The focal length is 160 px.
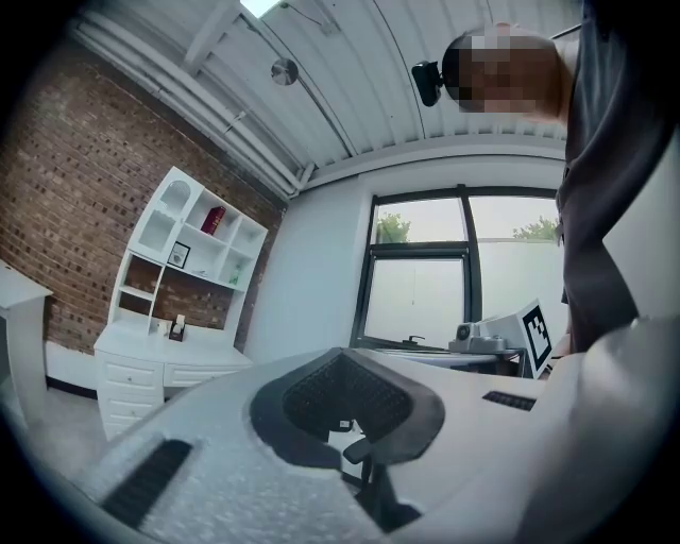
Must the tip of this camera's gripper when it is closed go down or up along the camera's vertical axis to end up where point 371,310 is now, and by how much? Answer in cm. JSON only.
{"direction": "down", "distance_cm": 33.2}

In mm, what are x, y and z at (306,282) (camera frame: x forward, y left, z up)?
(1475, 323, -133)

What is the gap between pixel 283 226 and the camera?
2009 millimetres

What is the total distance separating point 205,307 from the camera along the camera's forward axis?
1.244 m

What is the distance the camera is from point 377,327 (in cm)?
132.4

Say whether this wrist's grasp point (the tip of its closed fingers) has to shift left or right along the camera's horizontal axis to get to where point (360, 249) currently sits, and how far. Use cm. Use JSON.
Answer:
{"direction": "right", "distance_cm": 17.1}

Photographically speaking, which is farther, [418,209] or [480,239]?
[418,209]

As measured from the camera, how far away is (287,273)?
164.0 cm

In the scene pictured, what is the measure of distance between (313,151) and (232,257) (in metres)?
1.518

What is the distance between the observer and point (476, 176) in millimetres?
1177

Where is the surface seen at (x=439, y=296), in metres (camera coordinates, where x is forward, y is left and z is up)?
(1.178, -0.794, -0.237)

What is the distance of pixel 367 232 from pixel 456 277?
3.046 ft

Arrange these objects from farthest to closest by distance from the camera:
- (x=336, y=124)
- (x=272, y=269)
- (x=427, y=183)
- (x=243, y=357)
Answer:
(x=272, y=269), (x=427, y=183), (x=336, y=124), (x=243, y=357)

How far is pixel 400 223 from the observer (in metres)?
1.614

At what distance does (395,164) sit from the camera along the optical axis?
4.778 feet

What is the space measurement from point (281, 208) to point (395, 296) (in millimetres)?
1827

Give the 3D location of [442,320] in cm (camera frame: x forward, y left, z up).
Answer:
(110.5, -79.0, -41.1)

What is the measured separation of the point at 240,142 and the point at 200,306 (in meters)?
1.618

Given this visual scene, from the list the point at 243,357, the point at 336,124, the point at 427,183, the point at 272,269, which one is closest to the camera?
the point at 243,357

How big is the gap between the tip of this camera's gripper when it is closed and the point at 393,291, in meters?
1.350

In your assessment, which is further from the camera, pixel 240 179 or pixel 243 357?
pixel 240 179

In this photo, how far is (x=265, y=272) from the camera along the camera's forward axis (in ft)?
6.057

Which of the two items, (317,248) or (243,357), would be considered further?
(317,248)

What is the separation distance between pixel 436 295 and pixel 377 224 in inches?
37.49

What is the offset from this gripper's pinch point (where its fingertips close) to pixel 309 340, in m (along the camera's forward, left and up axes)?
(1.138, 0.267, -0.547)

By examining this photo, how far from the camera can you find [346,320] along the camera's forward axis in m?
1.259

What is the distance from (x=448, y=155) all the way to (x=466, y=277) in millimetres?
1139
